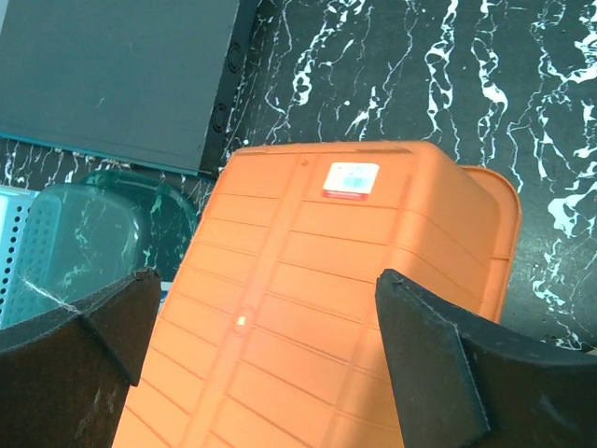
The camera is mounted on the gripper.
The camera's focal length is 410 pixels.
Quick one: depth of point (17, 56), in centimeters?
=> 62.7 cm.
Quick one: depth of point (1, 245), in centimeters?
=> 54.2 cm.
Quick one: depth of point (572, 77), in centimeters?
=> 41.0 cm.
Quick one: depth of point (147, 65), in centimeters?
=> 53.5 cm.
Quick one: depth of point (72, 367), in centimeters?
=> 8.6 cm.
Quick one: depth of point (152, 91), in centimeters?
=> 52.7 cm.
